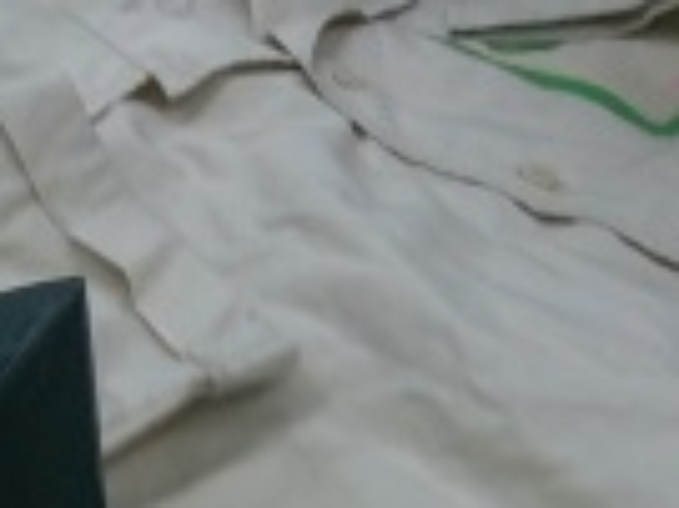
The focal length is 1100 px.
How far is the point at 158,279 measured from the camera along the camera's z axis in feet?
0.896

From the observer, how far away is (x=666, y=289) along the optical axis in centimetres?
27.2

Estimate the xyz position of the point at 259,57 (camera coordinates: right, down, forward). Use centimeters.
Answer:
(-2.5, -6.3, 35.6)

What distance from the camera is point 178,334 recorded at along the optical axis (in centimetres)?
25.6

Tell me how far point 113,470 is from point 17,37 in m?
0.162

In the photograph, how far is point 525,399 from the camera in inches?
9.35

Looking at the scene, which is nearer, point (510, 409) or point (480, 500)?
point (480, 500)

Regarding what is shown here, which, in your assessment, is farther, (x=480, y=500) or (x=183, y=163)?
(x=183, y=163)

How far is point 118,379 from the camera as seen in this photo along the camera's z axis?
0.243m

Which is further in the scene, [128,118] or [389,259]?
[128,118]

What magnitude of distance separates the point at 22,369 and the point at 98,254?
7.80 inches

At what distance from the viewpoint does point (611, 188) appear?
0.315 metres

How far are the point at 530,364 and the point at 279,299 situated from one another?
0.063m

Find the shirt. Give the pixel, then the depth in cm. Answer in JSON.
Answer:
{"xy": [560, 409], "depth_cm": 23.4}

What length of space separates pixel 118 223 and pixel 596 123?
15.7cm

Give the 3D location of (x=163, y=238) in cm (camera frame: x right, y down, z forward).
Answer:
(-4.5, -0.4, 28.8)

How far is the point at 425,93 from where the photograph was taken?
36.7cm

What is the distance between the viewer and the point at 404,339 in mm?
254
